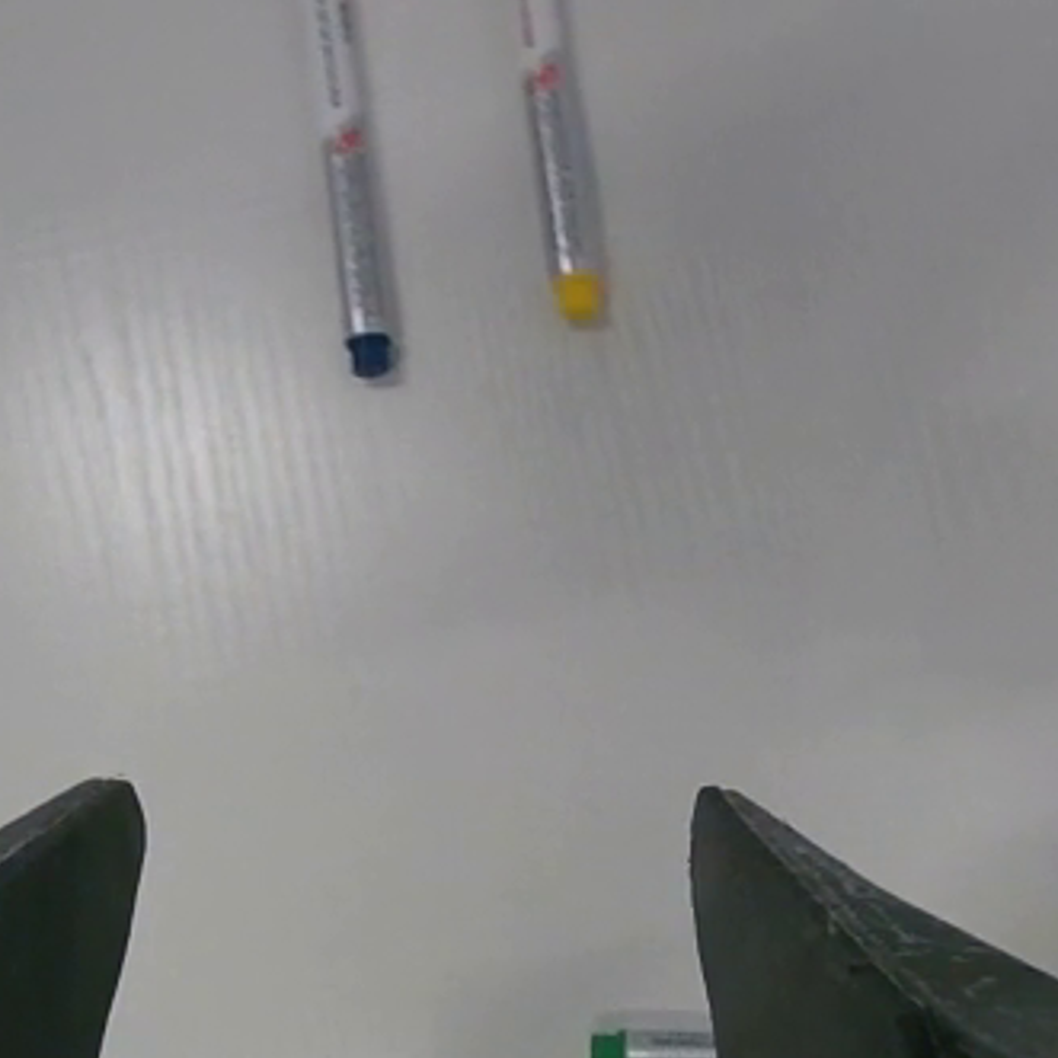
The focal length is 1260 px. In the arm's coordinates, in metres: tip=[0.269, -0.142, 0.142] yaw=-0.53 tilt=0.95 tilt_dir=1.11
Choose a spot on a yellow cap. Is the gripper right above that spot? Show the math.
Yellow cap: pixel (580, 292)
Spot straight below the gripper: (533, 792)
Offset right in the picture ~ 0.012 m
Offset up in the picture ~ 0.109 m
Picture right, in the arm's axes = (cos(yaw), sin(yaw)) = (cos(-0.53), sin(-0.53)) = (0.863, -0.506)
Picture up, in the arm's axes = (-sin(yaw), cos(yaw)) = (0.506, 0.863)
Move = offset right * picture right + offset up * picture up = 0.012 * (0.863, -0.506) + 0.109 * (0.506, 0.863) = (0.066, 0.088) m
Target = tip + move = (0.269, -0.142) + (0.066, 0.088) = (0.335, -0.054) m
Length of the move = sqrt(0.066**2 + 0.088**2) = 0.110 m
Lined up (within 0.02 m)? 0.110 >= 0.02, so no
